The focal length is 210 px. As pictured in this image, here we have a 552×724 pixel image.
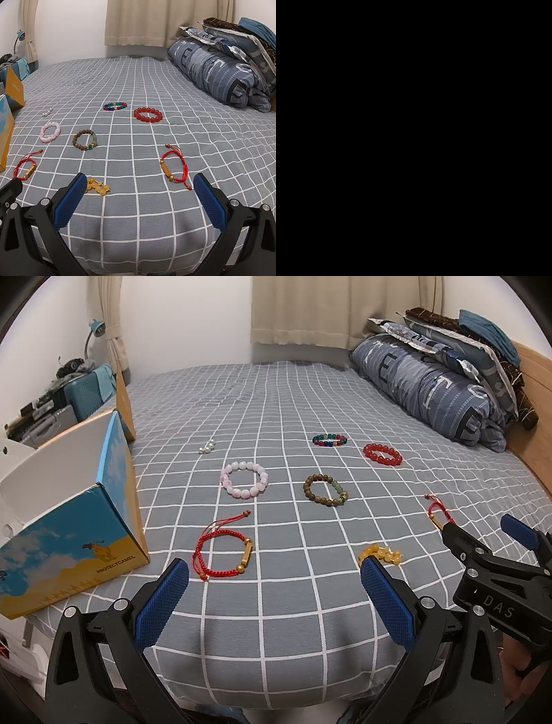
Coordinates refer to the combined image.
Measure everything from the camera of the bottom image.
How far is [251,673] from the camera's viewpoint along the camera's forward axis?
0.413 ft

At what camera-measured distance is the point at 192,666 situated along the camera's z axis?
0.414 ft

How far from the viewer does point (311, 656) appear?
0.444 ft

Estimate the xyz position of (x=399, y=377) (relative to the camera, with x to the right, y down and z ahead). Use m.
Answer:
(0.504, -0.501, 0.633)

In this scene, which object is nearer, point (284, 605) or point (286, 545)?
point (284, 605)

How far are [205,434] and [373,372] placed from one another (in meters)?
0.886

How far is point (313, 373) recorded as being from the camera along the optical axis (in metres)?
0.923

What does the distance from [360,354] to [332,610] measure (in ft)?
4.002

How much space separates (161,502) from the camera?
0.894 feet

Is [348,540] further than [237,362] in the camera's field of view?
No

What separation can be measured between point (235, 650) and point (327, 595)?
0.094 meters

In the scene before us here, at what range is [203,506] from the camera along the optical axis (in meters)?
0.267

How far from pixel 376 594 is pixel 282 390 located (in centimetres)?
83.5

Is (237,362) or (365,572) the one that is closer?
(365,572)

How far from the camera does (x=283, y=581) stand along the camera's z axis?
188 millimetres

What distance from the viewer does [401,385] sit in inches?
24.99

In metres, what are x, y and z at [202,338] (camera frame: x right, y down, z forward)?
(-0.424, -0.958, 0.914)
